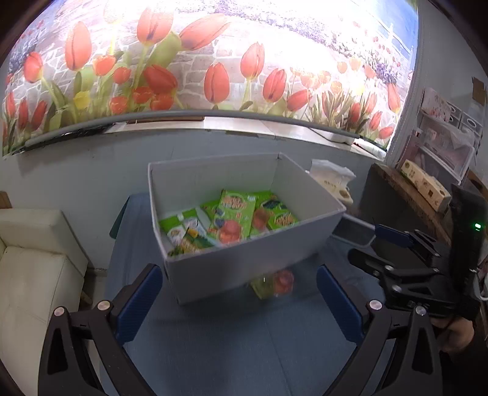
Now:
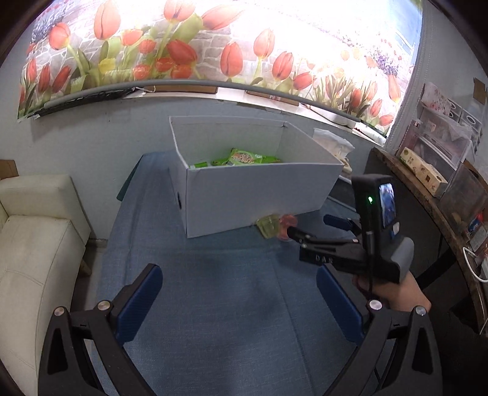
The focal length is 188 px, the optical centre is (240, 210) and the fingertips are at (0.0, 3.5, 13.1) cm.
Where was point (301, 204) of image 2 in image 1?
[299, 254]
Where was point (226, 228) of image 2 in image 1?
[218, 292]
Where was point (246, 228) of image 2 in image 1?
[240, 288]
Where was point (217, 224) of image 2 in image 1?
[207, 291]
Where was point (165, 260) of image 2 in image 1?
[159, 329]
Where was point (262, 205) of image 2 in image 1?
[255, 265]
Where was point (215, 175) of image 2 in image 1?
[198, 260]
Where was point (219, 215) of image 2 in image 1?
[208, 285]
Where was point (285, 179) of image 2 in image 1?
[279, 243]
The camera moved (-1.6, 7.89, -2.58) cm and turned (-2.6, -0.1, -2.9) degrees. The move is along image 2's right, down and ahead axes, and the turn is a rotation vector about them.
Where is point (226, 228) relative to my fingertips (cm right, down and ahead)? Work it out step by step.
Match in image 1: (218, 292)
Lens distortion: too large to triangulate
Depth ≈ 29.0 cm
Right of the camera = (x - centre x) * depth / focal length = (226 - 240) * 29.0 / 188 = -2.2 cm
Down from the camera = (y - centre y) * depth / focal length = (228 - 210) * 29.0 / 188 = 2.8 cm
From the fingertips = (right, down, depth) - fingertips = (-2.2, 2.8, 29.0) - (0.0, 3.5, 13.1) = (-2.2, -0.7, 15.9) cm
If I closed now, would that point be between the fingertips? no
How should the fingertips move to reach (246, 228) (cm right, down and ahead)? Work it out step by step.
Match in image 1: (240, 288)
Lens distortion: too large to triangulate
Depth ≈ 30.9 cm
Right of the camera = (x - centre x) * depth / focal length = (246 - 240) * 30.9 / 188 = 1.0 cm
Down from the camera = (y - centre y) * depth / focal length = (228 - 210) * 30.9 / 188 = 3.0 cm
From the fingertips = (right, down, depth) - fingertips = (1.0, 3.0, 30.9) - (0.0, 3.5, 13.1) = (1.0, -0.5, 17.8) cm
If I closed now, would that point be between the fingertips? no
